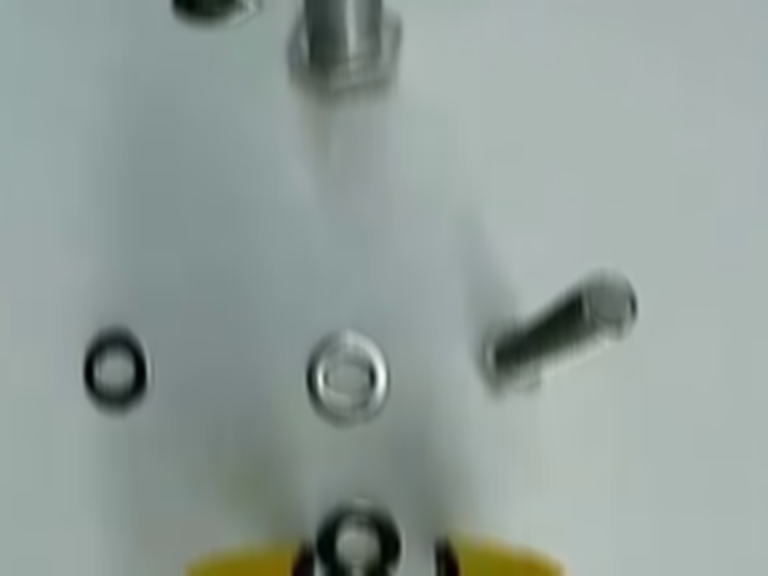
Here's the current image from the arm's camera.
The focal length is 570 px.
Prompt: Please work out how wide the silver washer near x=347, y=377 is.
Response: About 19mm

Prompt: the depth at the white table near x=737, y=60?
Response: About 157mm

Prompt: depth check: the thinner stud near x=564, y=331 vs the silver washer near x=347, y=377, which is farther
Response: The silver washer

